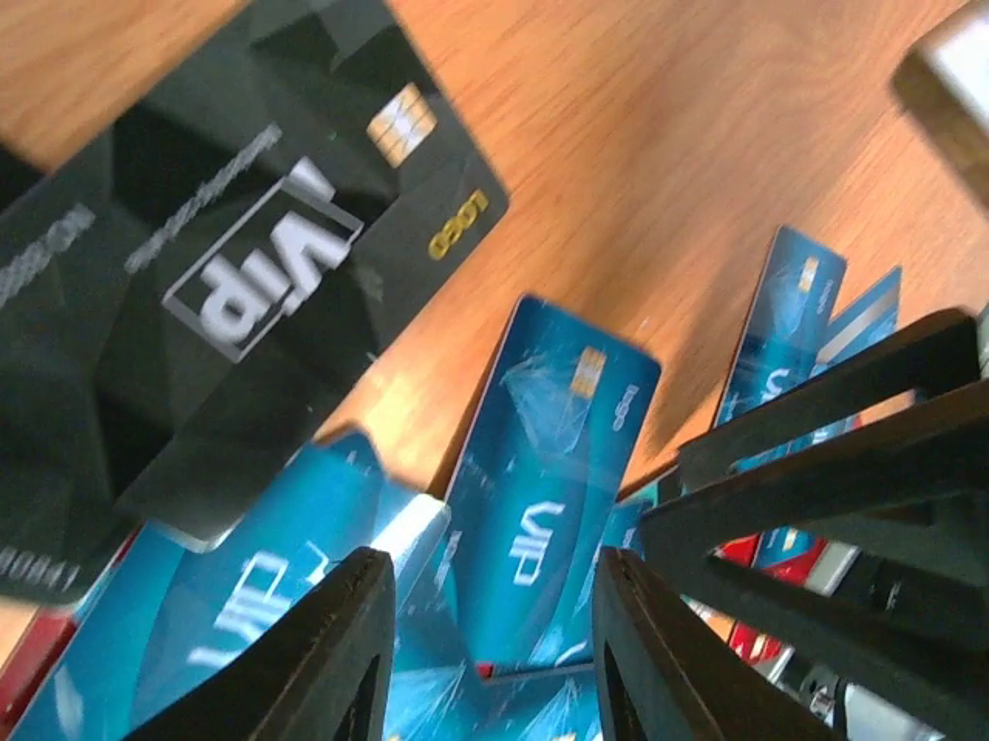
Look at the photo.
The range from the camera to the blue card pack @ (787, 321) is 20.2 cm.
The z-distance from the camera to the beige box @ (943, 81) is 11.9 cm.
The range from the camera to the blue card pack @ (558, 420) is 14.3 cm.
